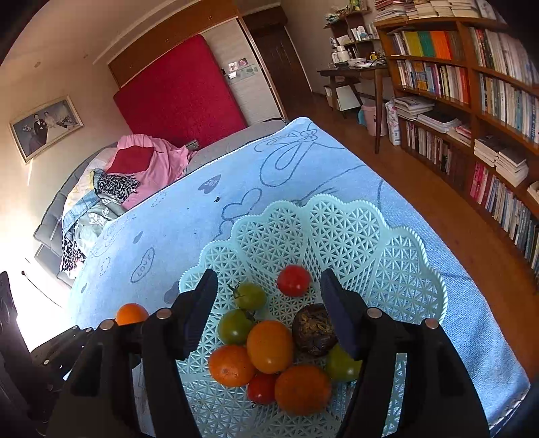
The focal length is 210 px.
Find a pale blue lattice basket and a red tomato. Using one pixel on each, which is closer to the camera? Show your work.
Pale blue lattice basket: at (380, 262), depth ~ 13.3 cm
Red tomato: at (294, 279), depth ~ 16.7 cm
Compare the depths: 13.3 < 16.7
Answer: pale blue lattice basket
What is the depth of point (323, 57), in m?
2.741
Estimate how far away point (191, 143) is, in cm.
282.2
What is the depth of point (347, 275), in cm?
15.8
